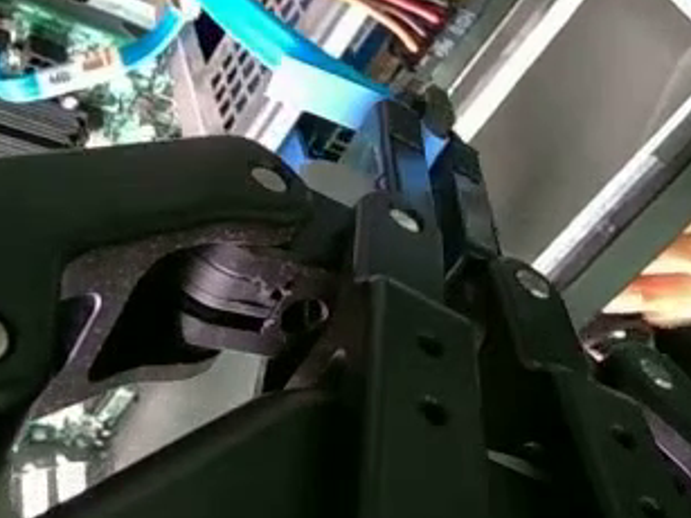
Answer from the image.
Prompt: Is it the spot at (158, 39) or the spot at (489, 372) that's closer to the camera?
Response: spot at (489, 372)

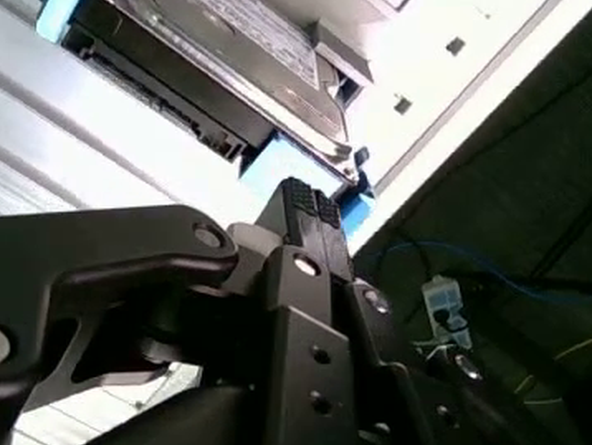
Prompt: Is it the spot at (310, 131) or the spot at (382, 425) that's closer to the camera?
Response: spot at (382, 425)

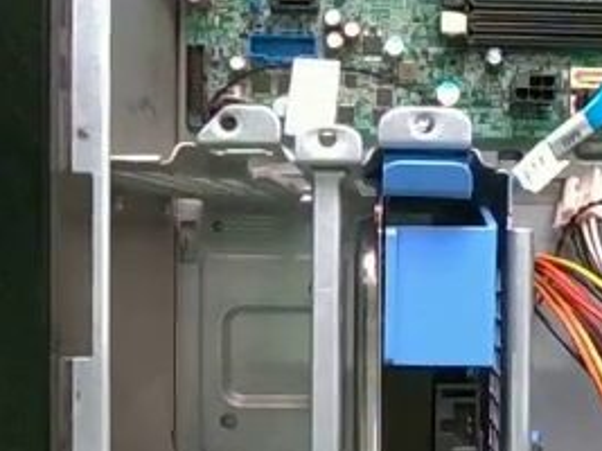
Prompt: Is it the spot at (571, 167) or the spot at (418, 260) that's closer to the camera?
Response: spot at (418, 260)

